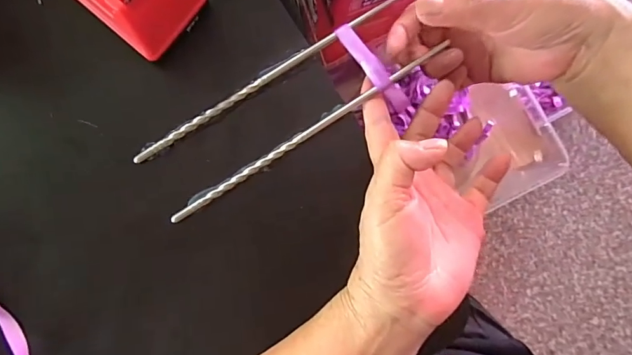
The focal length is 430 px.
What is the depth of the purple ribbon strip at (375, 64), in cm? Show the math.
Edge pixels: (340, 26), (405, 110)
True span ≈ 7.2 cm
Apparent span = sqrt((405 - 340)^2 + (110 - 26)^2) = 106 px
Distance from the camera = focal length * true span / apparent span = 430 * 7.2 / 106 = 29.2 cm
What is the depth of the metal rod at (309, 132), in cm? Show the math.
Edge pixels: (170, 220), (448, 44)
True span ≈ 22.6 cm
Apparent span = sqrt((448 - 170)^2 + (220 - 44)^2) = 329 px
Distance from the camera = focal length * true span / apparent span = 430 * 22.6 / 329 = 29.5 cm
